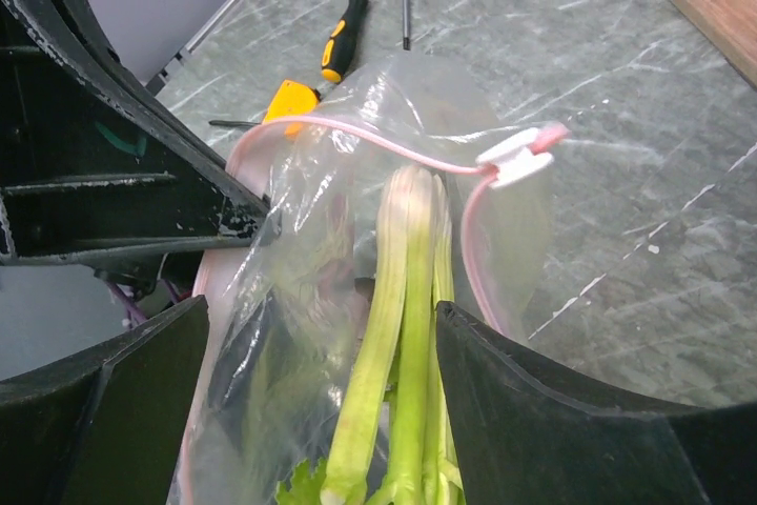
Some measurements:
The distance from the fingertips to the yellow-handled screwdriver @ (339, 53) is 37.4 cm.
